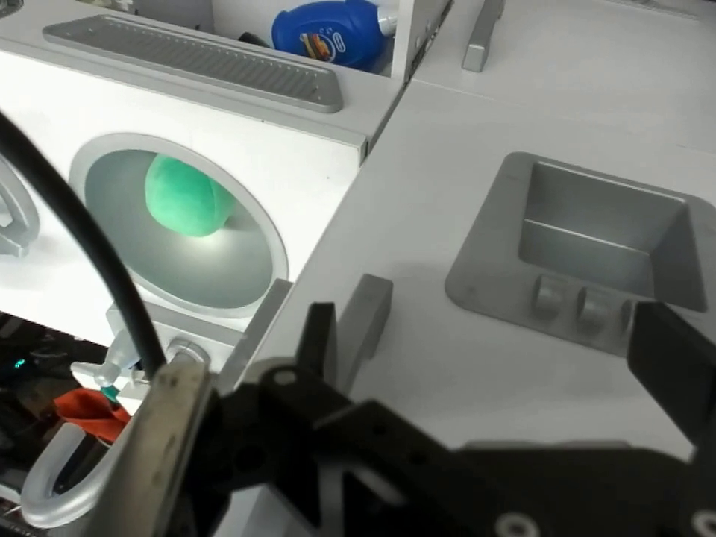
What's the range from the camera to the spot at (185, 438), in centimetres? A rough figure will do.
10 centimetres from the camera.
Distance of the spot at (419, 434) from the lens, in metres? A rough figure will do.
The depth is 0.09 metres.
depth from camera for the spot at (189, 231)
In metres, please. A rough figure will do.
Roughly 0.39 metres.
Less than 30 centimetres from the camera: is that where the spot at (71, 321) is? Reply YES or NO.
NO
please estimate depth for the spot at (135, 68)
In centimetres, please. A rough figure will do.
The spot at (135, 68) sits about 32 centimetres away.
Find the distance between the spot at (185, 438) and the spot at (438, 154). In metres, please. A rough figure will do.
Approximately 0.22 metres.
